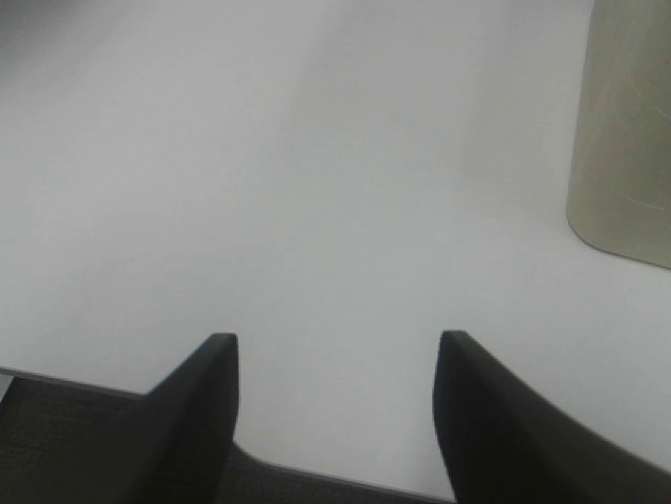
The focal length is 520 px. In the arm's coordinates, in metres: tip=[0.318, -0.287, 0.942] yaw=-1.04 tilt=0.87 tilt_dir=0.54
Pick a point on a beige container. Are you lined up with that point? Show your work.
Beige container: pixel (623, 126)
Spot straight below the gripper: (330, 464)
Gap right in the picture ≈ 0.165 m
Gap up in the picture ≈ 0.167 m
Picture right, in the arm's axes = (cos(yaw), sin(yaw)) = (cos(-1.04), sin(-1.04)) = (0.506, -0.862)
Picture up, in the arm's axes = (-sin(yaw), cos(yaw)) = (0.862, 0.506)
Move = gap right × picture right + gap up × picture up = 0.165 × (0.506, -0.862) + 0.167 × (0.862, 0.506) = (0.227, -0.058) m
Target = tip + move = (0.318, -0.287) + (0.227, -0.058) = (0.545, -0.345) m
Length of the move = √(0.227² + (-0.058)²) = 0.234 m
Lined up (within 0.02 m)? 0.234 ≥ 0.02, so no
